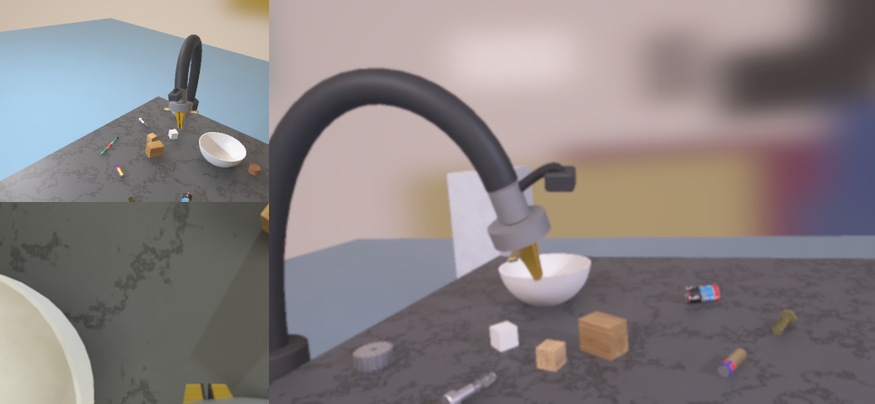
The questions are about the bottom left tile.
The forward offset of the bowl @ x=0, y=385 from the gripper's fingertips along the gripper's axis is 4.5 in.
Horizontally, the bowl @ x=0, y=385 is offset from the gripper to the left.
